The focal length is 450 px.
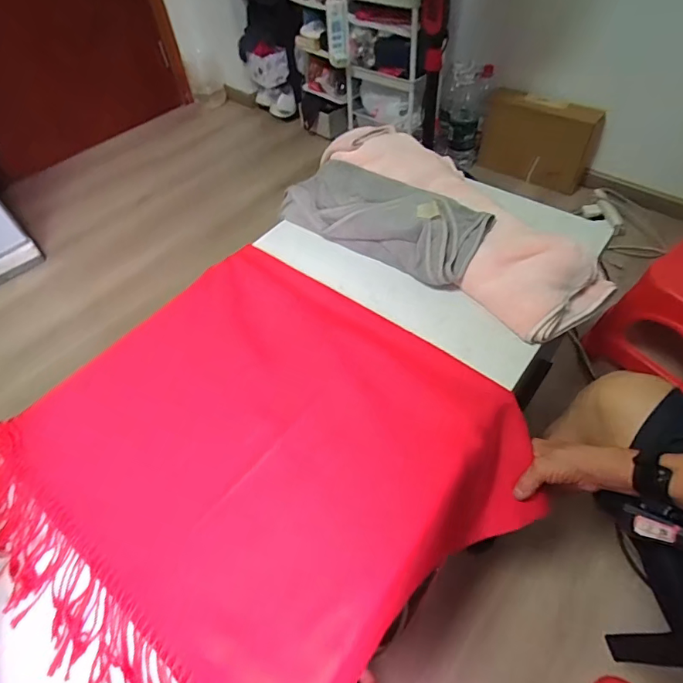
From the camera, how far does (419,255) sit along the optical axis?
663 mm

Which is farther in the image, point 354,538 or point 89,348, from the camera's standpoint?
point 89,348

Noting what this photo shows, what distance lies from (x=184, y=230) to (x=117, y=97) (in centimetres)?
71.2

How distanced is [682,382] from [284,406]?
86.1 centimetres

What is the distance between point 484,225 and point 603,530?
0.630m

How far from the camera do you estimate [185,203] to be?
1679 millimetres

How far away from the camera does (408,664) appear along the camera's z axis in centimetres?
76.6

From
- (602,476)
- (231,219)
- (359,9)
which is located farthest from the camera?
(231,219)

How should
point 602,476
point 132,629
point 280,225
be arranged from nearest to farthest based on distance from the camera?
1. point 132,629
2. point 602,476
3. point 280,225

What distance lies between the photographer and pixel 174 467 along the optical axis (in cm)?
54.1

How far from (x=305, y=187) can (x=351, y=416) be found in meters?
0.441

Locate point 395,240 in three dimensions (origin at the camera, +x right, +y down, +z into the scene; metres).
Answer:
(0.084, -0.155, 0.685)

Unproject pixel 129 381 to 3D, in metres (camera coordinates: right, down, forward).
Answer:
(-0.282, 0.052, 0.614)

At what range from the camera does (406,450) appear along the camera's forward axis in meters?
0.557

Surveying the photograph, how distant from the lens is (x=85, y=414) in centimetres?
58.4

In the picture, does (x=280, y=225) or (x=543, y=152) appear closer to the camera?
(x=280, y=225)

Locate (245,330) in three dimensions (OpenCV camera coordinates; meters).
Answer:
(-0.134, -0.016, 0.637)

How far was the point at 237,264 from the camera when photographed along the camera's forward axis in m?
0.726

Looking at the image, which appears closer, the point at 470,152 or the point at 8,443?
the point at 8,443

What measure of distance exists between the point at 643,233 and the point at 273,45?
137.0 centimetres

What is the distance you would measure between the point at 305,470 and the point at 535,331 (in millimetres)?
349

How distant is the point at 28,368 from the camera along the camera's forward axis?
4.657ft

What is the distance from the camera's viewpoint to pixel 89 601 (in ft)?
1.517
